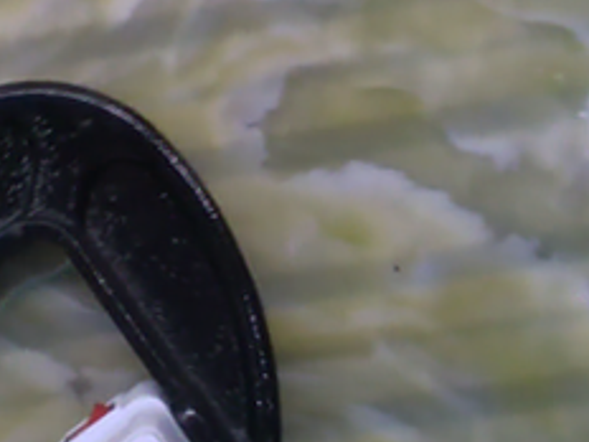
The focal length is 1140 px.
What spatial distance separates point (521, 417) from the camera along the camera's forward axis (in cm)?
33.5

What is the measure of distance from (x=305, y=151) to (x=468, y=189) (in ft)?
0.153

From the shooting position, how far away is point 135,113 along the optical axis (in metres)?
0.311

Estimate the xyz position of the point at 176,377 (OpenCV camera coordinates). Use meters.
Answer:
(-0.032, 0.042, 0.306)

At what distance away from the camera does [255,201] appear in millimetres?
327

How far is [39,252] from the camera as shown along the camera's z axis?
1.058 ft

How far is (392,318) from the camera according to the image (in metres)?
0.331

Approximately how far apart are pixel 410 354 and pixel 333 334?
0.022 metres

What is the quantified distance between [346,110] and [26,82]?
0.299 ft

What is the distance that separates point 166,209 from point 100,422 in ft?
0.198

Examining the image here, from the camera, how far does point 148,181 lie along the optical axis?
1.015 ft

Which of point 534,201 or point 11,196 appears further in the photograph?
point 534,201

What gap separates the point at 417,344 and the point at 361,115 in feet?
0.219

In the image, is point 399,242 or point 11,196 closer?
point 11,196

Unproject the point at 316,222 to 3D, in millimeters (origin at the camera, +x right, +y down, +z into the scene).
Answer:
(6, 0, 329)

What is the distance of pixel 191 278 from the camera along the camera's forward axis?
0.311m

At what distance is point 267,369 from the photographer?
12.23 inches

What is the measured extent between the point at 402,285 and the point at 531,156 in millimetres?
51

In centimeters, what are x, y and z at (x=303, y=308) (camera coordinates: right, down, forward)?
(0.2, 2.5, 33.0)

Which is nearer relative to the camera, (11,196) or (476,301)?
(11,196)

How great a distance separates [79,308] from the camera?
325mm
